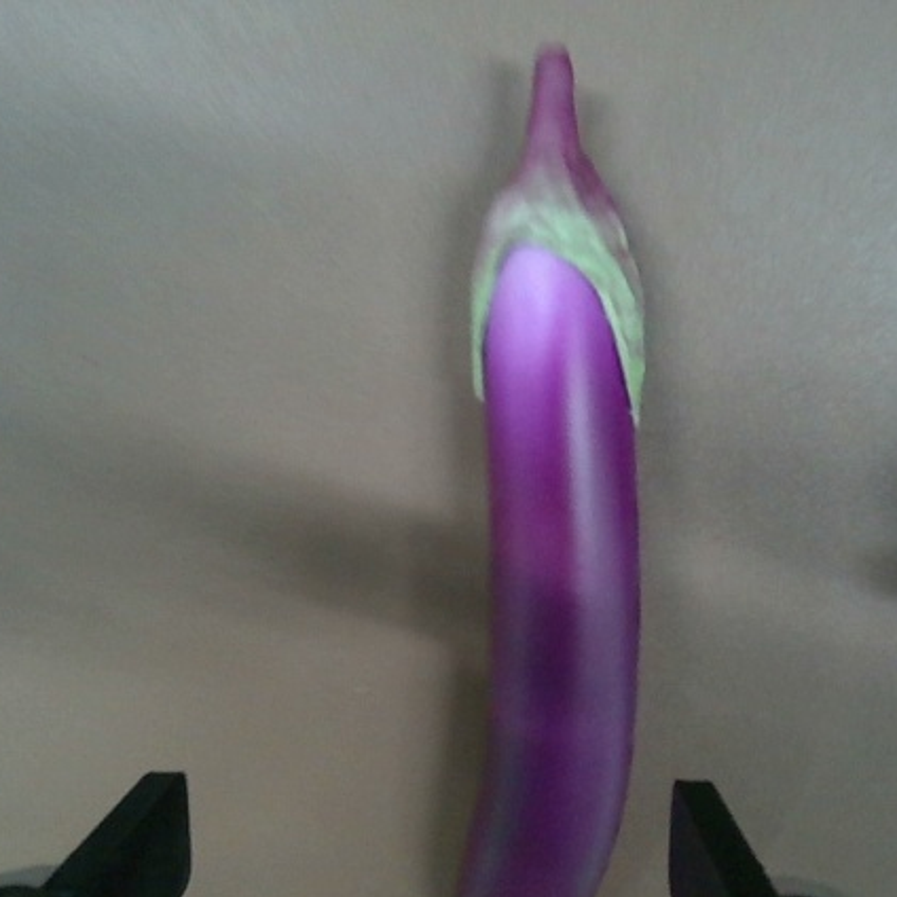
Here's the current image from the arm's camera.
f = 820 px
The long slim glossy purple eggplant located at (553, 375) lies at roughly 173 millimetres from the camera.
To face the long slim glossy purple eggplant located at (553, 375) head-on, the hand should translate 25 millimetres right and 91 millimetres up.
